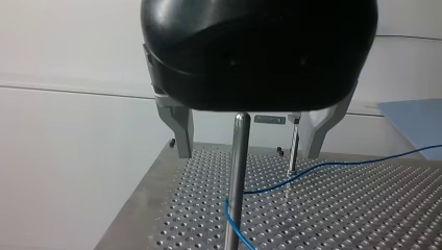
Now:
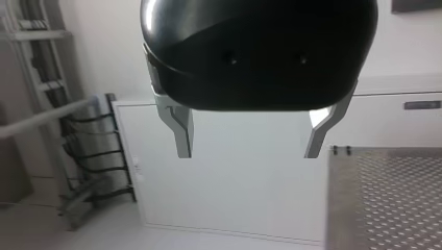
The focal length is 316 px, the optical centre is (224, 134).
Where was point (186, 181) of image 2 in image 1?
[13, 186]
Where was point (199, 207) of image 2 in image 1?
[29, 220]
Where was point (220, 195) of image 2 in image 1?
[57, 204]
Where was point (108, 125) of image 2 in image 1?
out of view
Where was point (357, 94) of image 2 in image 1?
hidden
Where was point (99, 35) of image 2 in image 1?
out of view
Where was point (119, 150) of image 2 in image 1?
out of view
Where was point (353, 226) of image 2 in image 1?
[154, 210]
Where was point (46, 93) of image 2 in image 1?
out of view
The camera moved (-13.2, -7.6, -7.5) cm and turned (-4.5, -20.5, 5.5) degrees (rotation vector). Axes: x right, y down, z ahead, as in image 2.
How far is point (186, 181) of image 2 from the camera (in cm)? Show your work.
Same point in image 1: (13, 186)
Lens distortion: small
Without the rotation = (13, 186) rotated by (4.5, 20.5, -5.5) degrees = (155, 167)
Parallax in x = 155 − 186 = -31 px
Pixels from centre = 155 − 224 = -69 px
Depth = (focal length × move right − pixels from centre × move ahead) ÷ parallax = (316 × (-13.2) − (-69) × (-7.5)) ÷ (-31) = (-4171.2 − 517.5) ÷ (-31) = -4688.7 ÷ (-31) = 151.2 cm
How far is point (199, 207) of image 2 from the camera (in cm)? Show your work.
Same point in image 1: (29, 220)
Lens distortion: small
Without the rotation = (29, 220) rotated by (4.5, 20.5, -5.5) degrees = (170, 195)
Parallax in x = 170 − 199 = -29 px
Pixels from centre = 170 − 224 = -54 px
Depth = (focal length × move right − pixels from centre × move ahead) ÷ parallax = (316 × (-13.2) − (-54) × (-7.5)) ÷ (-29) = (-4171.2 − 405) ÷ (-29) = -4576.2 ÷ (-29) = 157.8 cm
